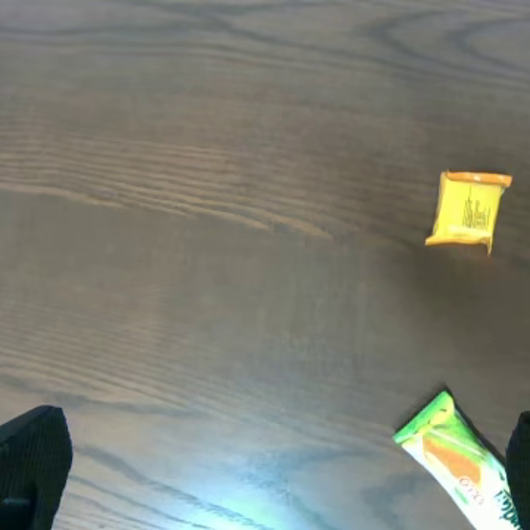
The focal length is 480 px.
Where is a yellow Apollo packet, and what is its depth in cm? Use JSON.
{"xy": [473, 190], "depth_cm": 42.9}
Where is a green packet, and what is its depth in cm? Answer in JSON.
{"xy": [436, 436], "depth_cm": 37.5}
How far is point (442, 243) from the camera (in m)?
0.443
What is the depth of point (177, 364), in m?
0.437
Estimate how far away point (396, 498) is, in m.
0.382
